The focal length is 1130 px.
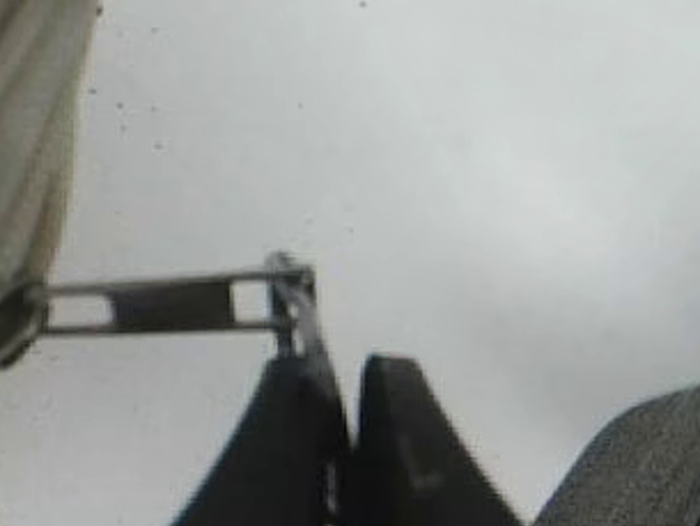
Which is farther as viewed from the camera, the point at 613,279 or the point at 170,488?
the point at 613,279

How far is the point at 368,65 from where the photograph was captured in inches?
12.61

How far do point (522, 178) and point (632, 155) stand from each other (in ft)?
0.144

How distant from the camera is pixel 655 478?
4.454 ft

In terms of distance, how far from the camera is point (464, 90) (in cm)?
33.6

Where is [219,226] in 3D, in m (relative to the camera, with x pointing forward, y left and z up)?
(0.298, 0.035, 0.010)

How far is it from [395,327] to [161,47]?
0.102m

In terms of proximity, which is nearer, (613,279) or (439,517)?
(439,517)

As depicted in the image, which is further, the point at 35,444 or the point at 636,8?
the point at 636,8

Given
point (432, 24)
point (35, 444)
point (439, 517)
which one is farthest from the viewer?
point (432, 24)

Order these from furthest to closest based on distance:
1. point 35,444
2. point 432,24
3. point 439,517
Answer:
point 432,24 > point 35,444 > point 439,517

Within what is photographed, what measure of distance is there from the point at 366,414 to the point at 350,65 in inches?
8.80

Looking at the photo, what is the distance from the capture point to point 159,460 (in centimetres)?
28.9

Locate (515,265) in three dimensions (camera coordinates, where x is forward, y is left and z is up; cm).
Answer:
(34.1, -4.9, 0.0)

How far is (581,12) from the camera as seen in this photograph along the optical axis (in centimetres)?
35.6

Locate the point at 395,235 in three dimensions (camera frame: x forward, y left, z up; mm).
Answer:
(323, -13, 8)

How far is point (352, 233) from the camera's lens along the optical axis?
31.6 centimetres

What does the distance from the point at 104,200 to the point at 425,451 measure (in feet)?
0.661

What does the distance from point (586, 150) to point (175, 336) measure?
0.476ft

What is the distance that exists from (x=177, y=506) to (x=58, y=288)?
2.46 inches

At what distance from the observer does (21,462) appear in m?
0.274

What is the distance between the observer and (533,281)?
1.128ft

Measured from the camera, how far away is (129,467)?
286mm
